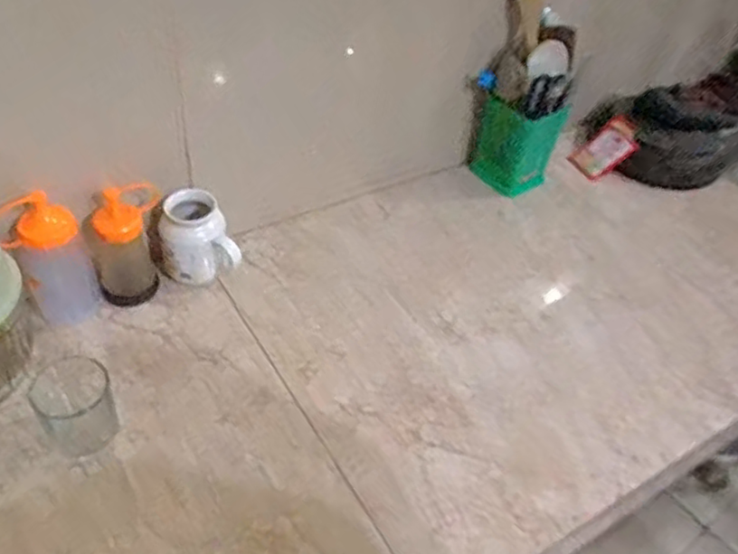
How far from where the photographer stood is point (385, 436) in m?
0.74

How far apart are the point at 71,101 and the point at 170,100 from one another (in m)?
0.11

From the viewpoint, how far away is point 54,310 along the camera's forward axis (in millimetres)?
790

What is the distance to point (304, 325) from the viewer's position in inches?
33.37

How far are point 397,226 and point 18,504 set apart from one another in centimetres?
59.5

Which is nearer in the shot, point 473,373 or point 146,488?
point 146,488

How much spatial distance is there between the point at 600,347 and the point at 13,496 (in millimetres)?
689

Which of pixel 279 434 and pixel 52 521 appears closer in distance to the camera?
pixel 52 521

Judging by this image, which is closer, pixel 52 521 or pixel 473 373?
pixel 52 521

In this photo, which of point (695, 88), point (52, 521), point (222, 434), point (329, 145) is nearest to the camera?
point (52, 521)

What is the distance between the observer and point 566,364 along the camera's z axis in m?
0.83

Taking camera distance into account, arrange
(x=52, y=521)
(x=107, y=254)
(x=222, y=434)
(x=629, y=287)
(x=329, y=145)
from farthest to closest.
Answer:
(x=329, y=145) > (x=629, y=287) > (x=107, y=254) > (x=222, y=434) > (x=52, y=521)

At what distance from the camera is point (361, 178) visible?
1050 millimetres

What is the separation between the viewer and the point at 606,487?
2.379 ft

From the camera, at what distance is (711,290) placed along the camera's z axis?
0.94 meters

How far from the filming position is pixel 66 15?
714 millimetres

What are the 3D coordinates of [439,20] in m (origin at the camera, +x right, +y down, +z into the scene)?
(0.104, -0.382, 0.981)

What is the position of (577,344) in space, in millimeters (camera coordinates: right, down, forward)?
(265, 86, 852)

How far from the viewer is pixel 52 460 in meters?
0.67

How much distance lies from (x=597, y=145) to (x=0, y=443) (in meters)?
0.98

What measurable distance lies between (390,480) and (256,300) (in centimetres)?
29.8

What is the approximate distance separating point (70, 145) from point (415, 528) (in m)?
0.59

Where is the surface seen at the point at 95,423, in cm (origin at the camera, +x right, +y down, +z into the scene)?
(-29.1, 15.6, 70.1)
